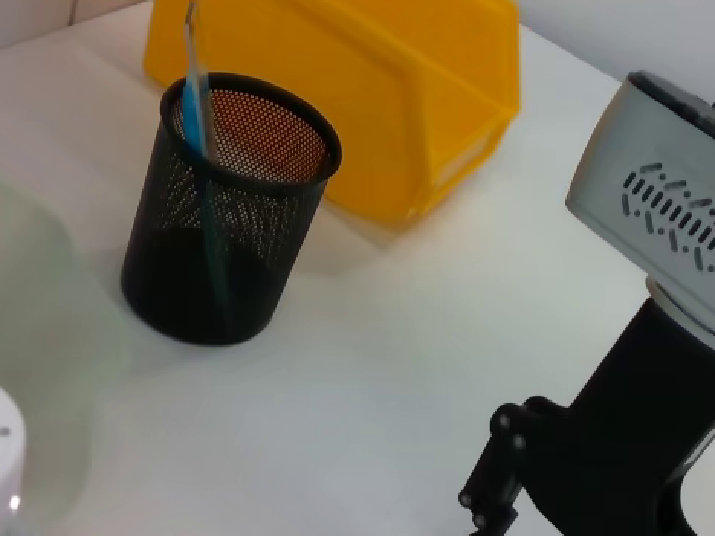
[request] How far back from the lens is the spot at pixel (598, 506)? No need to be exact. Tell me briefly.
[reply] Close to 0.30 m.
[request] How far from the camera would you say the pen holder located at (225, 211) is? No need to be exact. Tell me briefly.
[reply] 0.40 m from the camera.
[request] Straight-line distance, the spot at pixel (622, 376) to the pen holder located at (225, 211)? No need to be exact. Tell me briefly.
[reply] 0.19 m
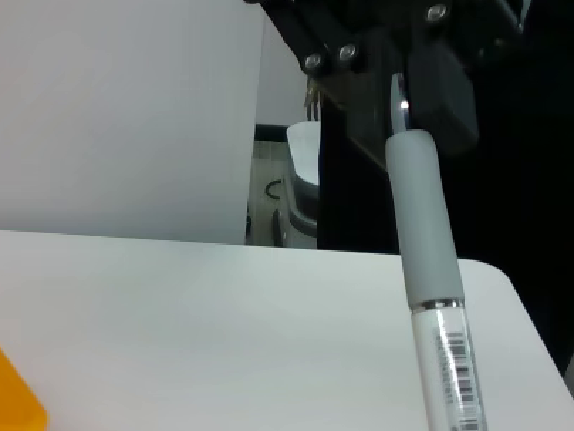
[request] How far back from the lens is the spot at pixel (205, 310)? No need to be exact. Tell me briefly.
[reply] Close to 0.63 m.
[request] How far from the camera would you say the spot at pixel (327, 276) is? No need to be exact. Tell me briefly.
[reply] 0.69 m from the camera.
[request] Straight-line distance, the pale wall located at (9, 44) to the spot at pixel (205, 310)? No need to be exact. Tell me briefly.
[reply] 0.25 m
